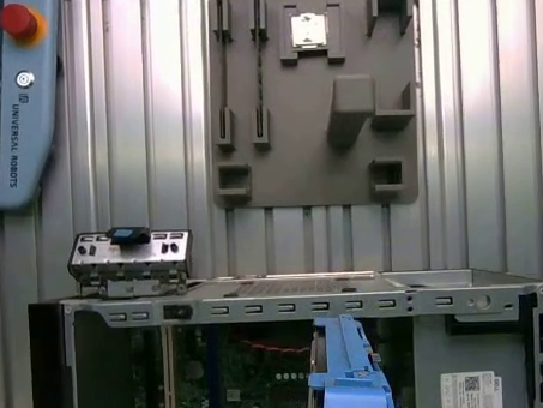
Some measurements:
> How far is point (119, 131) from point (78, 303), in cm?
23.0 centimetres
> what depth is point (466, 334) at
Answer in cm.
31.0 centimetres
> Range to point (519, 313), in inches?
11.8 inches
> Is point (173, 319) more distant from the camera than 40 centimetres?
no
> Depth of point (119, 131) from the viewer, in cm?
51.1 centimetres
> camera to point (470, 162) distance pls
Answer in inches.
18.7 inches
